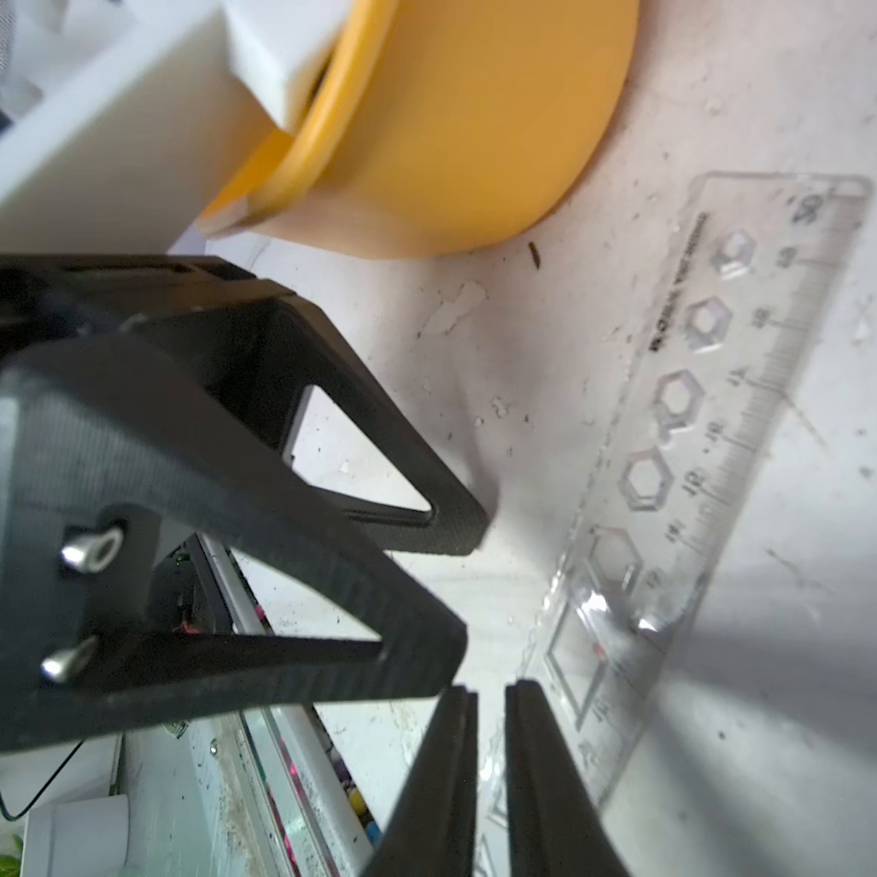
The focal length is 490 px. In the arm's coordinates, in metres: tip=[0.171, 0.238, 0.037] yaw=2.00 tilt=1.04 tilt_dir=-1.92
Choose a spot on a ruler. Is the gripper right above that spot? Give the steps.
Ruler: at (764, 232)
Going straight down, the gripper lands at: (581, 684)
Gap right in the image: about 0.048 m
Gap up in the image: about 0.083 m
Image right, in the arm's axes = (cos(yaw), sin(yaw)) = (cos(2.00), sin(2.00)) = (-0.416, 0.909)
Image up, in the arm's axes = (-sin(yaw), cos(yaw)) = (-0.909, -0.416)
Move = gap right * image right + gap up * image up = 0.048 * (-0.416, 0.909) + 0.083 * (-0.909, -0.416) = (-0.095, 0.009) m
New position = tip + move = (0.171, 0.238) + (-0.095, 0.009) = (0.076, 0.247) m
Distance to move = sqrt((-0.095)^2 + 0.009^2) = 0.095 m
Lined up (within 0.02 m)? 0.095 >= 0.02, so no
